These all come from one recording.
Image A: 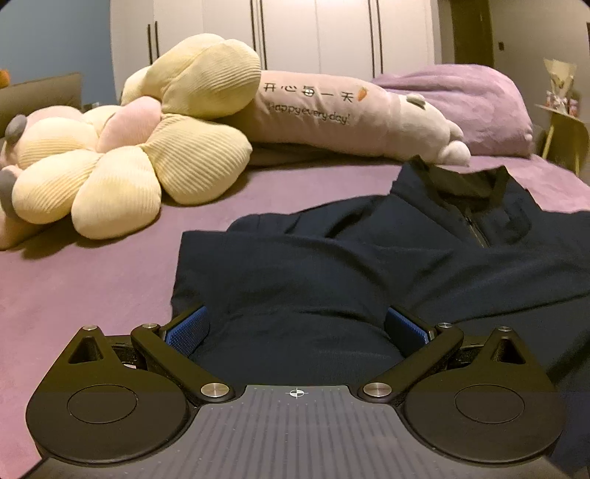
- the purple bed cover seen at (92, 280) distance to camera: 24 cm
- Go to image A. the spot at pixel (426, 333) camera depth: 10 cm
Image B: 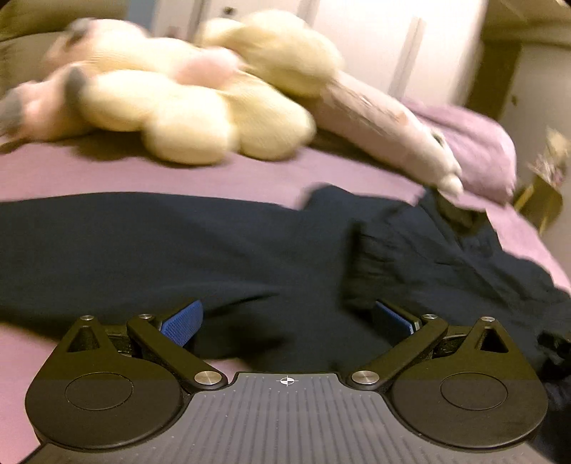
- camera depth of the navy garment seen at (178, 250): 21 cm
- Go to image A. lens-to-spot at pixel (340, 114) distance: 42 cm
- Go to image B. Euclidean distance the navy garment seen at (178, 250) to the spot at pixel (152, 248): 2 cm
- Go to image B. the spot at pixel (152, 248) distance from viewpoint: 20 cm
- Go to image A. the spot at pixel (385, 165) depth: 46 cm
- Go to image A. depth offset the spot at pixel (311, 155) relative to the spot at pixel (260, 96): 8 cm
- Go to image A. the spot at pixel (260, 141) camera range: 47 cm
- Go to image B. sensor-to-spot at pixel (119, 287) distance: 17 cm
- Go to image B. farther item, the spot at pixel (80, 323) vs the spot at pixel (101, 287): the spot at pixel (101, 287)
